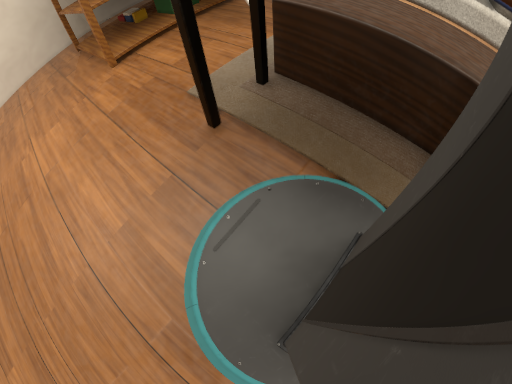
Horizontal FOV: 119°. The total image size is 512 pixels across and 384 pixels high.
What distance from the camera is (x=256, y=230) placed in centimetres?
56.2

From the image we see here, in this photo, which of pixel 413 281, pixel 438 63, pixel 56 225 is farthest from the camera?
pixel 56 225

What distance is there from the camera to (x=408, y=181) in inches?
33.72

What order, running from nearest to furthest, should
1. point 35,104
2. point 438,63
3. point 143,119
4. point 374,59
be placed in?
point 438,63 < point 374,59 < point 143,119 < point 35,104

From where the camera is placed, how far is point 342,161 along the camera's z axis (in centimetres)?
91.9

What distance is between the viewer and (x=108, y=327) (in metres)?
0.685

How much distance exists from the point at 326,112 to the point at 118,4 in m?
3.219

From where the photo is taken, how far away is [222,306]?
0.484 m

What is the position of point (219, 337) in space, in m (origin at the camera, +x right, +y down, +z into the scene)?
(-0.076, 0.304, 0.452)

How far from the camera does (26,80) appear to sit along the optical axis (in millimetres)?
1839

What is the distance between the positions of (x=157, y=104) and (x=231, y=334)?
117.0 cm

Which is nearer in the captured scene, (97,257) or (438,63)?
(438,63)

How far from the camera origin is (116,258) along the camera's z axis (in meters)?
0.811

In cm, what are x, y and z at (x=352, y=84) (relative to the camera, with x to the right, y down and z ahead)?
(42.1, -46.9, 95.3)

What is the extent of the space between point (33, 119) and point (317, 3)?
2133mm

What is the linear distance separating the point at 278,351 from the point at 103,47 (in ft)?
6.515

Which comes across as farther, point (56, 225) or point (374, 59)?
point (56, 225)

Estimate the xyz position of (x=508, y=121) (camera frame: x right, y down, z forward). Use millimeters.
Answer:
(130, -36, 76)

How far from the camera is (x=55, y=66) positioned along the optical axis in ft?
5.928

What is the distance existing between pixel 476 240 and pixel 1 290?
5.446ft

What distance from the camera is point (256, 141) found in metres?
1.018

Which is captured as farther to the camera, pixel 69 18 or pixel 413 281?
pixel 69 18

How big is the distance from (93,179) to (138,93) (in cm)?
59.8
